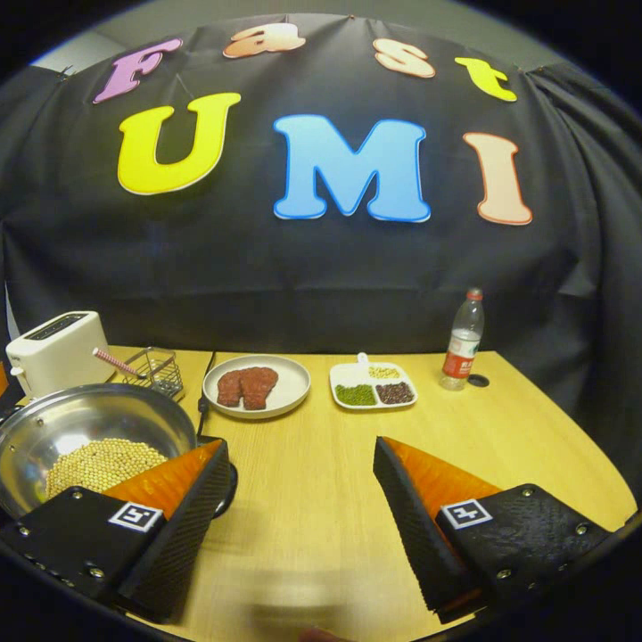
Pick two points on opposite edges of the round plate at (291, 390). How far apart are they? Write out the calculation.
True size ≈ 20.7 cm
Opposite edges: (202, 386), (309, 386)
Apparent size = 309 - 202 = 107 px
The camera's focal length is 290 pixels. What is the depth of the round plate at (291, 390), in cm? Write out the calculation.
Distance = focal length × true size / apparent size = 290 × 20.7 / 107 = 56.1 cm
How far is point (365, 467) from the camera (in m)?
0.345
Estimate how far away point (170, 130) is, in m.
0.472
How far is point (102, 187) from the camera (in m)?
0.529
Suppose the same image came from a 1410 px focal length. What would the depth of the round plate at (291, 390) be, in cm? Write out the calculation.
Distance = focal length × true size / apparent size = 1410 × 20.7 / 107 = 272.8 cm
